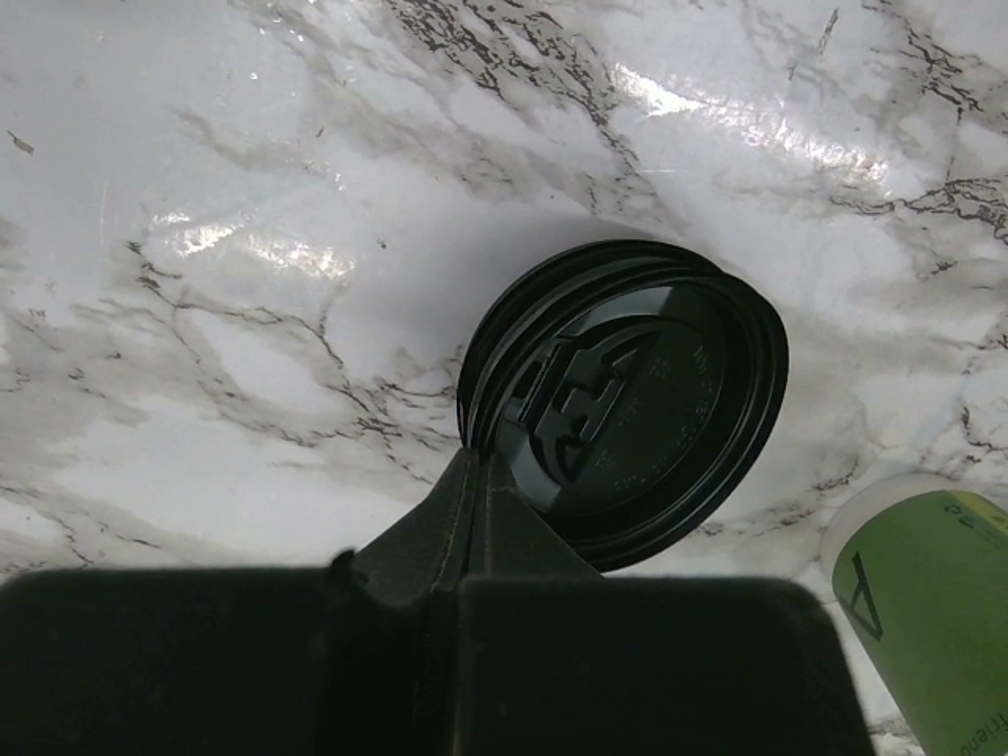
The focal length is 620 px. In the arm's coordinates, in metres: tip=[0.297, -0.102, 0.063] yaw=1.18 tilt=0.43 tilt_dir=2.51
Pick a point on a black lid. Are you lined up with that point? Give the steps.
Black lid: pixel (624, 374)
Going straight down, the gripper lands at: (479, 442)
Offset right in the image ≈ 0.042 m
Offset up in the image ≈ 0.008 m
Image right, in the arm's axes = (cos(yaw), sin(yaw)) = (cos(1.18), sin(1.18)) = (0.381, 0.925)
Image up, in the arm's axes = (-sin(yaw), cos(yaw)) = (-0.925, 0.381)
Move = offset right * image right + offset up * image up = 0.042 * (0.381, 0.925) + 0.008 * (-0.925, 0.381) = (0.009, 0.042) m
Target = tip + move = (0.297, -0.102) + (0.009, 0.042) = (0.306, -0.060) m
Length of the move = sqrt(0.009^2 + 0.042^2) = 0.043 m
Lined up (within 0.02 m)? 0.043 >= 0.02, so no
